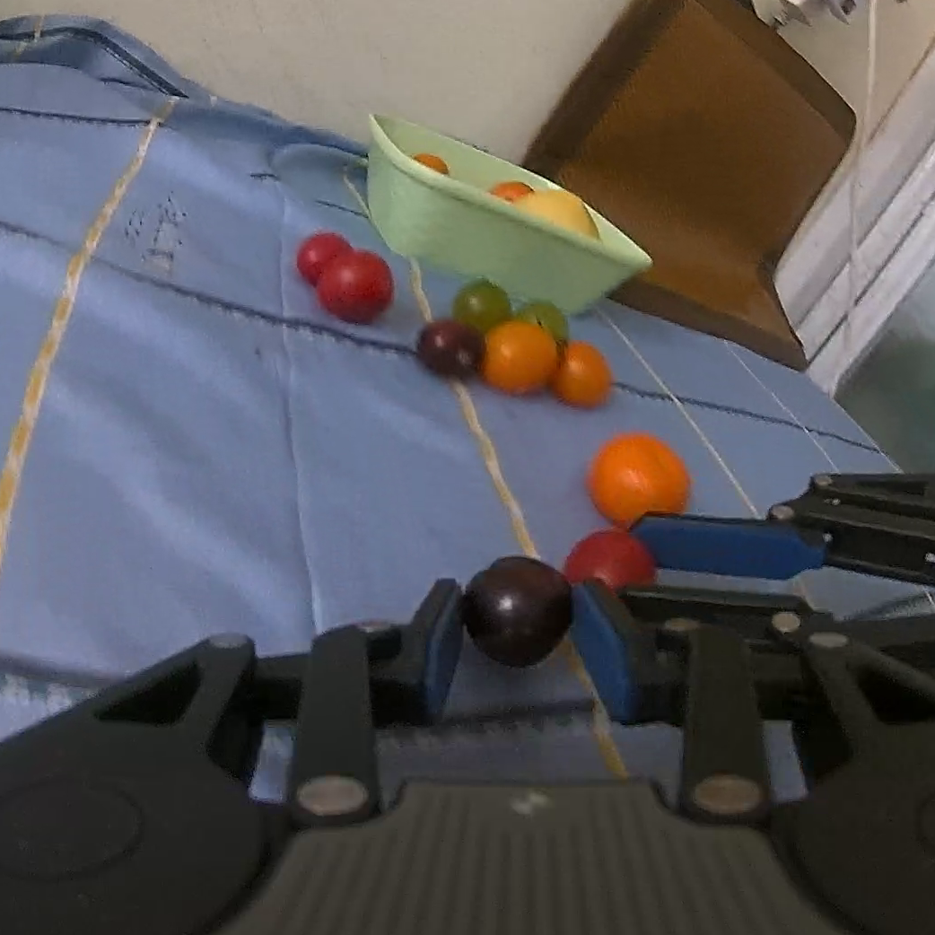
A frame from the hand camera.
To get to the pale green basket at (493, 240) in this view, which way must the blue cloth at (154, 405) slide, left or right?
Right
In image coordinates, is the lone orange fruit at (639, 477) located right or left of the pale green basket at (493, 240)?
Right
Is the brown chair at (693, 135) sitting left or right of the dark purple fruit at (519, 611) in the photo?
Right
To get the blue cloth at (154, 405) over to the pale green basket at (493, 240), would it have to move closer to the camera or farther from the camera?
Farther
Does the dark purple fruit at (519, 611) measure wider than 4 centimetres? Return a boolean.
False
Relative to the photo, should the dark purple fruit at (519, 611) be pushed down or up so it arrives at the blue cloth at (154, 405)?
Up
